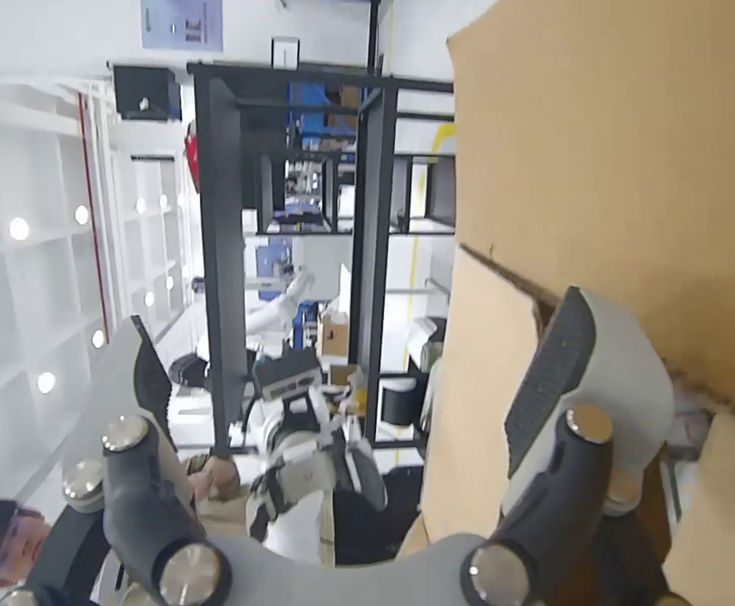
The spot at (132, 107) sits 3.37 m from the camera.
The spot at (149, 61) sits 3.16 m from the camera.
The spot at (379, 236) sits 0.82 m from the camera.
